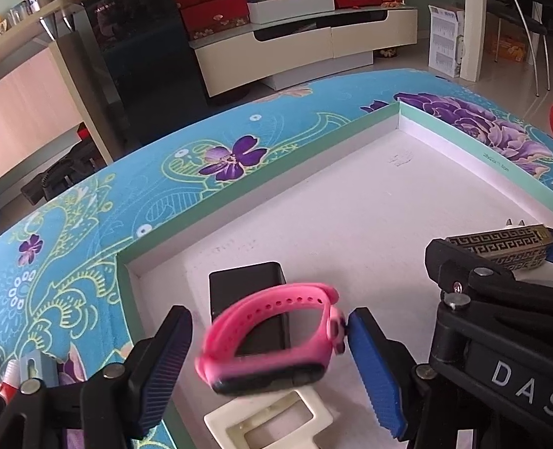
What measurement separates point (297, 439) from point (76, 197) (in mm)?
328

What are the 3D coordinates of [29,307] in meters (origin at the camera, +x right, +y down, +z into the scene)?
(-0.230, 0.076, 0.206)

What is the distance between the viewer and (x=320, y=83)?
0.368 m

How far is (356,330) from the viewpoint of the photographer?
0.103m

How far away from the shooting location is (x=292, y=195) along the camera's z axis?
243 millimetres

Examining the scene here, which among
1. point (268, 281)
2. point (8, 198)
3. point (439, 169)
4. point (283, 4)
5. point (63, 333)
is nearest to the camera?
point (268, 281)

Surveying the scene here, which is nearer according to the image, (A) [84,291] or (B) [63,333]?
(B) [63,333]

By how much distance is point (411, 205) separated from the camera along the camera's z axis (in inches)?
8.52

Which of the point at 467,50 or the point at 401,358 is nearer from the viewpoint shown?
the point at 401,358

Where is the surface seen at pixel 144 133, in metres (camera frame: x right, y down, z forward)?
(-0.534, -0.376, 1.114)

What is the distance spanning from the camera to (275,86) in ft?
4.487

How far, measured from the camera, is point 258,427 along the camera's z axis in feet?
0.440

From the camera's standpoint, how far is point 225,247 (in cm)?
22.1

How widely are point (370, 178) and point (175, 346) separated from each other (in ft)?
0.671

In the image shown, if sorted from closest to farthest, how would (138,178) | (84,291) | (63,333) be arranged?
(63,333) → (84,291) → (138,178)

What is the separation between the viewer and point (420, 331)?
15.4cm

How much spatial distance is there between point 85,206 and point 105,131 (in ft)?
2.586

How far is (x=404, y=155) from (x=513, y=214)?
113 millimetres

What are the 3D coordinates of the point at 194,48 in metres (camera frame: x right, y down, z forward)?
(-0.316, -0.698, 1.024)

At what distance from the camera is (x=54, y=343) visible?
18.4 centimetres

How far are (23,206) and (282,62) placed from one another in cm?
143.9

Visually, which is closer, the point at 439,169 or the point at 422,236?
the point at 422,236

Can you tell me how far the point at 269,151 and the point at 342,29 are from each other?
4.357ft
